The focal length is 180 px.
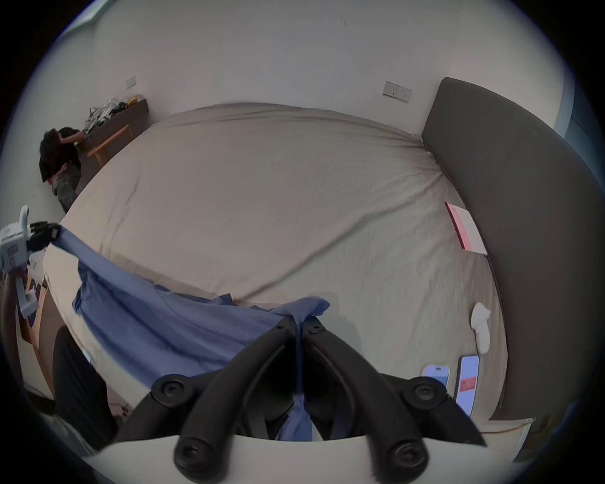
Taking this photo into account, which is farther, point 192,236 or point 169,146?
point 169,146

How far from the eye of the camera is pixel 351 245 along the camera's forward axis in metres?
0.377

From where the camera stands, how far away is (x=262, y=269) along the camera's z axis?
1.088 ft

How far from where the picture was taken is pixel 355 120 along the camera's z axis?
86.7 centimetres

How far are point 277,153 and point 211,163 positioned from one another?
22.8 cm

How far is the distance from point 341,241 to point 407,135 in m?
1.009

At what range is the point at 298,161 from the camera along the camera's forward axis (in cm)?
54.4

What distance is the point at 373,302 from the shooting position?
31.1 centimetres

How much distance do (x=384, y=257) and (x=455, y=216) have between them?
1.299 feet

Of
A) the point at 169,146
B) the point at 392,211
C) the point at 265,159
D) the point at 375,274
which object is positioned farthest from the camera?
the point at 169,146

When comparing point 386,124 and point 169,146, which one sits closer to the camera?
point 169,146

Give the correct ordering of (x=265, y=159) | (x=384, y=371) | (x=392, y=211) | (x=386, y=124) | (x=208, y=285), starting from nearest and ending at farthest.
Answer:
(x=384, y=371) → (x=208, y=285) → (x=392, y=211) → (x=265, y=159) → (x=386, y=124)

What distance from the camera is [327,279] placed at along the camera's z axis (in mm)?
331

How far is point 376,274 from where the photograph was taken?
34.3cm

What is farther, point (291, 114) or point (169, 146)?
point (291, 114)

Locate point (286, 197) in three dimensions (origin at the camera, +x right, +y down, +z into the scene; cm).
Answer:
(-4.1, -11.4, 44.4)

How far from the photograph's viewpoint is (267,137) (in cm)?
64.1

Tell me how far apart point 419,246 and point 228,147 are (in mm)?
714

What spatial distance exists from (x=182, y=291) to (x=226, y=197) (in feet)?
0.852

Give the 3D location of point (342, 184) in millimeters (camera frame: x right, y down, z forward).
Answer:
(114, -166, 492)

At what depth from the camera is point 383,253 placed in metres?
0.372

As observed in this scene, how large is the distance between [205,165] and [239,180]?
17.7cm

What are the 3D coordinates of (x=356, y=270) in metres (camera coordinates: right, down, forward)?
(0.109, 0.056, 0.347)
